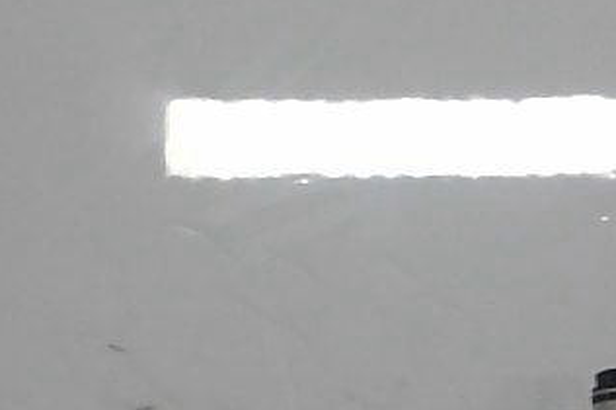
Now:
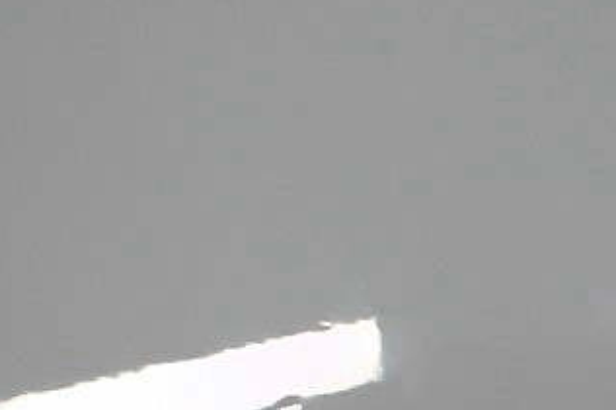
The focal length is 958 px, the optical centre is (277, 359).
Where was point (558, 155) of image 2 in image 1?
out of view
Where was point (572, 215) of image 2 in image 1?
out of view
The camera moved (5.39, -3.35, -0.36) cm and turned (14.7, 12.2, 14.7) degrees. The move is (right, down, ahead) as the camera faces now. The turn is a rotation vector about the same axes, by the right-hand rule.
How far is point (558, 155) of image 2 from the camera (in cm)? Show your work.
In image 1: out of view, so can't triangulate
Depth by eye ≈ 44.8 cm
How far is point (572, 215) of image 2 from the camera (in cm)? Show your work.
In image 1: out of view, so can't triangulate
Depth by eye ≈ 42.7 cm
